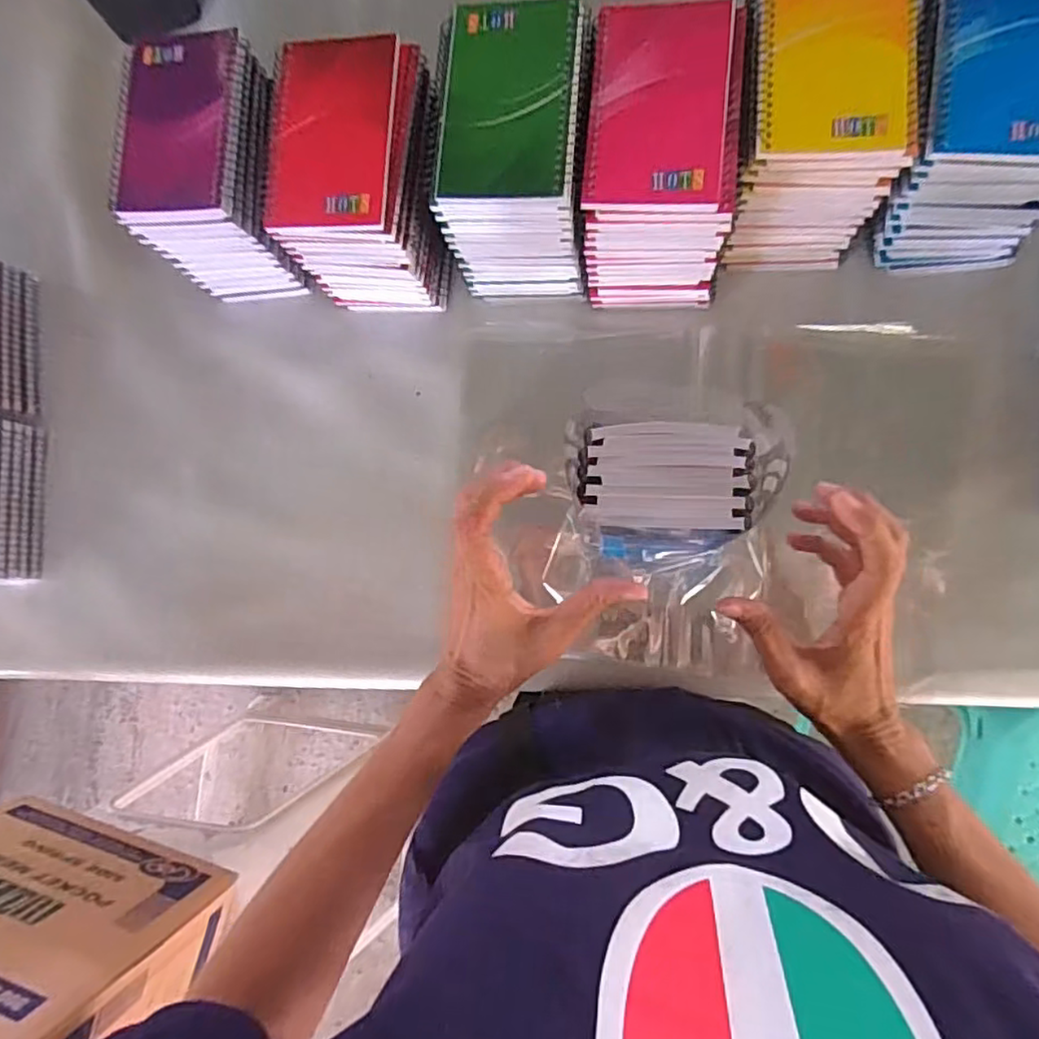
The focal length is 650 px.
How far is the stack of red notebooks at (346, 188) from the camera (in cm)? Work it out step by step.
Endpoints: (339, 37), (362, 311)
Actual span ~ 20.1 cm
Apparent span = sqrt((362 - 339)**2 + (311 - 37)**2) = 275 px
Distance from the camera = focal length * actual span / apparent span = 650 * 20.1 / 275 = 47.5 cm
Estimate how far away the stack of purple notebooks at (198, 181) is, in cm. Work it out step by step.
Endpoints: (169, 36), (220, 300)
Actual span ~ 20.4 cm
Apparent span = sqrt((220 - 169)**2 + (300 - 36)**2) = 269 px
Distance from the camera = focal length * actual span / apparent span = 650 * 20.4 / 269 = 49.3 cm
